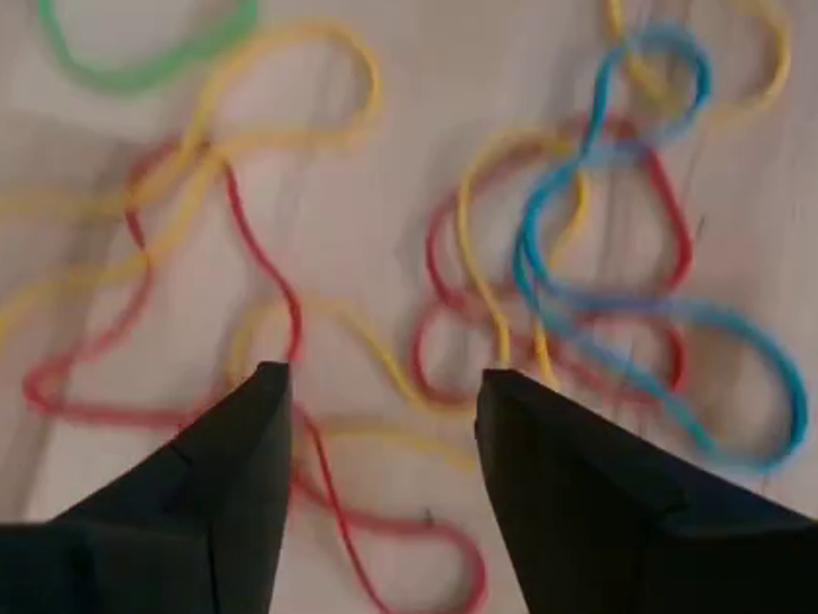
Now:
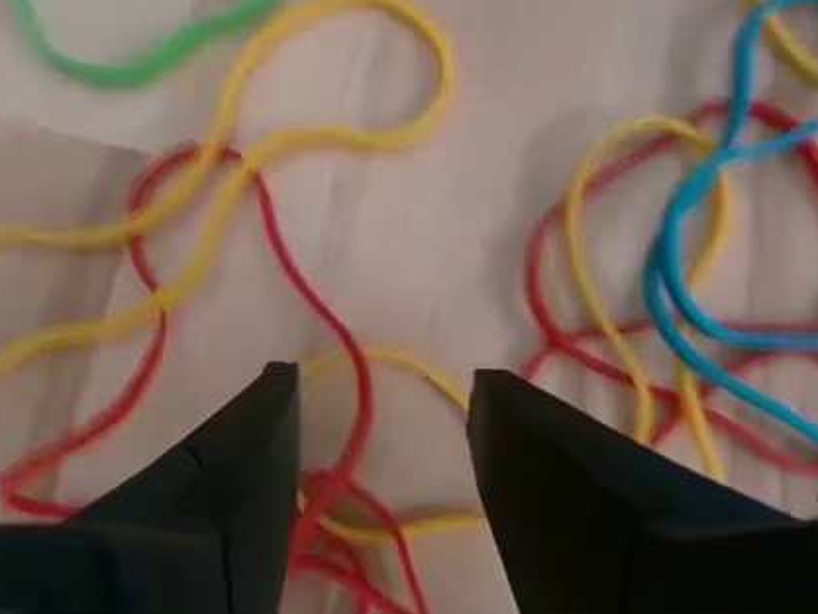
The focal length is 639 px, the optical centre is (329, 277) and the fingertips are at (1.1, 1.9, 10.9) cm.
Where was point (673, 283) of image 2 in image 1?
[532, 256]
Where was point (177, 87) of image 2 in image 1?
[169, 93]
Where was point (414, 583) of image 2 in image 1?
[327, 474]
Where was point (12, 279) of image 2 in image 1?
[36, 237]
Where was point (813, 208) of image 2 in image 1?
[652, 204]
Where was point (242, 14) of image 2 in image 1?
[222, 37]
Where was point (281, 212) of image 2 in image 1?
[244, 193]
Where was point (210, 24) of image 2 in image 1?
[195, 44]
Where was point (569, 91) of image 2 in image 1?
[472, 104]
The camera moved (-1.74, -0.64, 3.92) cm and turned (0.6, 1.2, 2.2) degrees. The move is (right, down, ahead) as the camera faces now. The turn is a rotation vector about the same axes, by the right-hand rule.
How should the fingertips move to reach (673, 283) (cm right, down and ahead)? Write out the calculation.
In image 1: (532, 256)
Lens distortion: small
Without the rotation = (532, 256) rotated by (-0.6, -1.2, -2.2) degrees = (516, 255)
Parallax in x = 516 − 673 = -157 px
Pixels from centre = 516 − 329 = 187 px
Depth = (focal length × move right − pixels from centre × move ahead) ÷ parallax = (639 × (-1.74) − 187 × 3.92) ÷ (-157) = (-1111.86 − 733.04) ÷ (-157) = -1844.9 ÷ (-157) = 11.8 cm
Right of the camera = (x − centre x) × depth ÷ focal length = (673 − 329) × 11.8 ÷ 639 = 6.4 cm
Down from the camera = (y − centre y) × depth ÷ focal length = (283 − 277) × 11.8 ÷ 639 = 0.1 cm
From the fingertips = (right, down, depth) − fingertips = (6.4, 0.1, 11.8) − (1.1, 1.9, 10.9) = (5.3, -1.8, 0.9) cm
If I closed now, would that point be between the fingertips? no
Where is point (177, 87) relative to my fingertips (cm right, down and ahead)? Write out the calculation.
In image 1: (169, 93)
Lens distortion: small
Without the rotation = (169, 93) rotated by (-0.6, -1.2, -2.2) degrees = (148, 106)
Parallax in x = 148 − 177 = -29 px
Pixels from centre = 148 − 329 = -181 px
Depth = (focal length × move right − pixels from centre × move ahead) ÷ parallax = (639 × (-1.74) − (-181) × 3.92) ÷ (-29) = (-1111.86 − (-709.52)) ÷ (-29) = -402.34 ÷ (-29) = 13.9 cm
Right of the camera = (x − centre x) × depth ÷ focal length = (177 − 329) × 13.9 ÷ 639 = -3.3 cm
Down from the camera = (y − centre y) × depth ÷ focal length = (87 − 277) × 13.9 ÷ 639 = -4.1 cm
From the fingertips = (right, down, depth) − fingertips = (-3.3, -4.1, 13.9) − (1.1, 1.9, 10.9) = (-4.4, -6.0, 3.0) cm
If I closed now, would that point be between the fingertips? no
